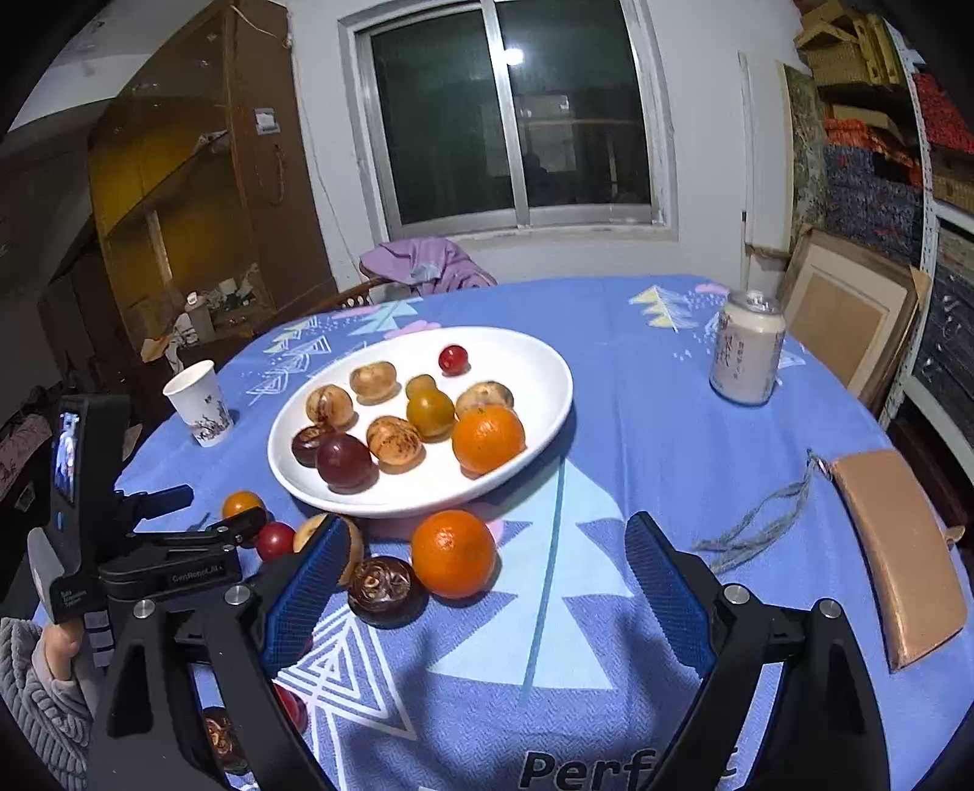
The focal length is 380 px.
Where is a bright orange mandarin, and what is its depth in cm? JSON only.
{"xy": [455, 553], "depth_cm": 17.1}
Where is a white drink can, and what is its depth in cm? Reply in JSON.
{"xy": [752, 319], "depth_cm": 24.2}
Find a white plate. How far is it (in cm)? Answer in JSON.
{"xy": [509, 358], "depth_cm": 36.3}
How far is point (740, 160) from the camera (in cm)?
89.5
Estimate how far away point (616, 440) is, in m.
0.272
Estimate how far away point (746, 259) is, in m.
1.114
